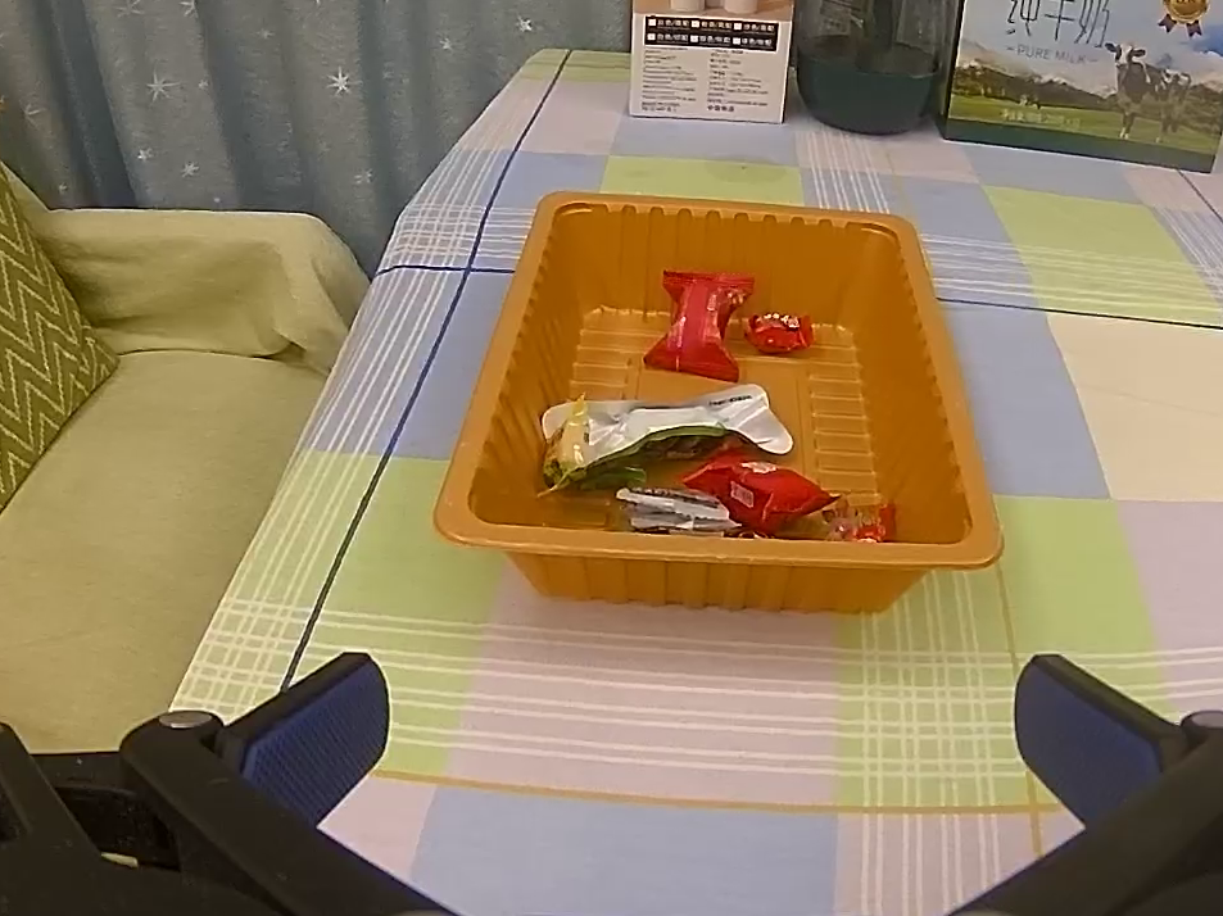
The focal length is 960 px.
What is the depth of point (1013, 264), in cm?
64.1
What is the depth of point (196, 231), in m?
0.99
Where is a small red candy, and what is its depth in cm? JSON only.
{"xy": [774, 332], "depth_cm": 53.5}
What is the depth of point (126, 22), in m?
0.94
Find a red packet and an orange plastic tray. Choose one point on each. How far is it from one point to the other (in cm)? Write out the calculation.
Red packet: pixel (696, 344), depth: about 51.4 cm
Orange plastic tray: pixel (873, 408), depth: about 50.4 cm
Offset across the image: about 10.0 cm
Depth offset = 51.4 - 50.4 = 1.0 cm
Straight-line distance = sqrt(offset across the image^2 + depth offset^2) = sqrt(10.0^2 + 1.0^2) = 10.0 cm
